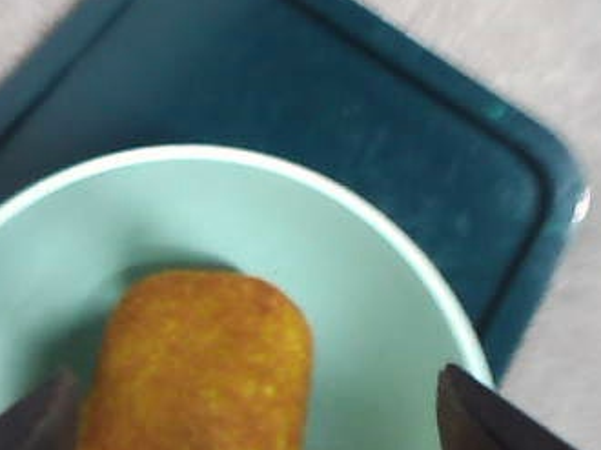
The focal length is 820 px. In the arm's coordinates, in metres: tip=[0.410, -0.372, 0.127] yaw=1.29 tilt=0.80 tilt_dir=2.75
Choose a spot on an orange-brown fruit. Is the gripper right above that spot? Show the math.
Orange-brown fruit: at (190, 430)
Going straight down, the gripper lands at: (240, 444)
Offset right in the picture ≈ -0.010 m
Offset up in the picture ≈ 0.002 m
Picture right, in the arm's axes = (cos(yaw), sin(yaw)) = (cos(1.29), sin(1.29)) = (0.277, 0.961)
Picture up, in the arm's axes = (-sin(yaw), cos(yaw)) = (-0.961, 0.277)
Move = offset right × picture right + offset up × picture up = -0.010 × (0.277, 0.961) + 0.002 × (-0.961, 0.277) = (-0.005, -0.009) m
Target = tip + move = (0.410, -0.372) + (-0.005, -0.009) = (0.405, -0.381) m
Distance to move = √((-0.005)² + (-0.009)²) = 0.010 m
Lined up (within 0.02 m)? 0.010 < 0.02, so yes
